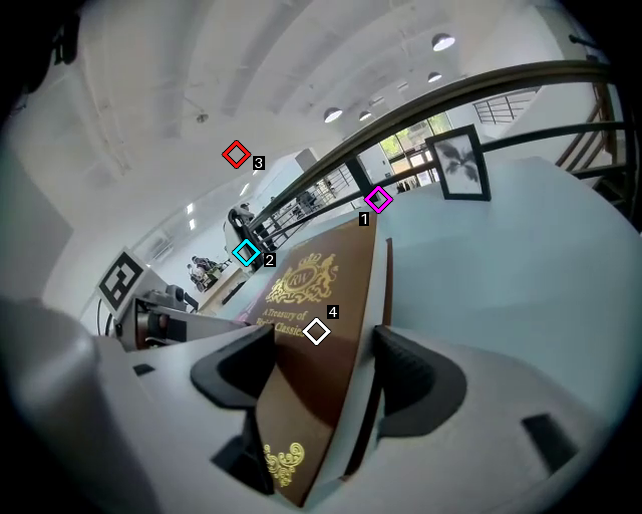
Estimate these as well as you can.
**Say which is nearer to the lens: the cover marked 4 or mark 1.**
the cover marked 4

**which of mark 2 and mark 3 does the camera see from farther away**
mark 3

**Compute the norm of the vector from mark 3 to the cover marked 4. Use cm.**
around 433.1 cm

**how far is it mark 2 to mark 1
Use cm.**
around 94.1 cm

